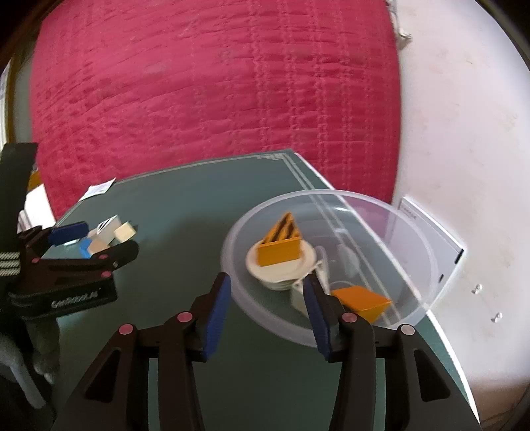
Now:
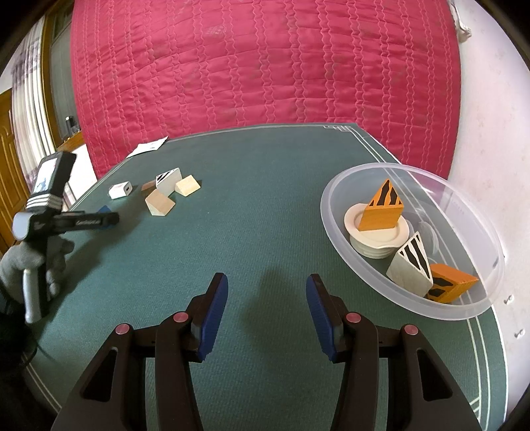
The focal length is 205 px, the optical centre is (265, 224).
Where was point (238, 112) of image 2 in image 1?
[177, 150]
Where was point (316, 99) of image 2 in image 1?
[250, 130]
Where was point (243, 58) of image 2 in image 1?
[181, 95]
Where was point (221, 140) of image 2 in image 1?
[160, 180]
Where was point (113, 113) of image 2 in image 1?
[66, 154]
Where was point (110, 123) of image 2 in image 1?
[64, 164]
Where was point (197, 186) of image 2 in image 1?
[133, 232]
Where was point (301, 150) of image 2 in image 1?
[229, 186]
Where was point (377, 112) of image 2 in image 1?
[312, 134]
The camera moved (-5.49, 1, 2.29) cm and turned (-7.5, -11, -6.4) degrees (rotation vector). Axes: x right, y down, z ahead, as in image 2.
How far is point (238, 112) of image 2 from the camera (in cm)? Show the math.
Match in image 1: (177, 150)
Lens distortion: too large to triangulate
Depth by eye ≈ 60.2 cm
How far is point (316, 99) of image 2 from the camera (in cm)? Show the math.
Match in image 1: (250, 130)
Lens distortion: too large to triangulate
Depth by eye ≈ 55.4 cm
